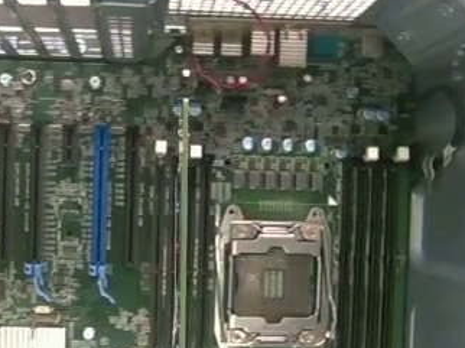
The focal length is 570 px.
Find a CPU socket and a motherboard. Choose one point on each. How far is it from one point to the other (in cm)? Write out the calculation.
CPU socket: pixel (275, 288), depth ≈ 37.6 cm
Motherboard: pixel (162, 218), depth ≈ 37.4 cm
Offset across the image ≈ 8.7 cm
Depth offset = 37.6 - 37.4 = 0.2 cm
Total distance = sqrt(offset across the image^2 + depth offset^2) = sqrt(8.7^2 + 0.2^2) = 8.7 cm
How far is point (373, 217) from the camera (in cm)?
37.7
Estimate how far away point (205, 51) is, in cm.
35.7
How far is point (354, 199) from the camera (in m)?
0.378
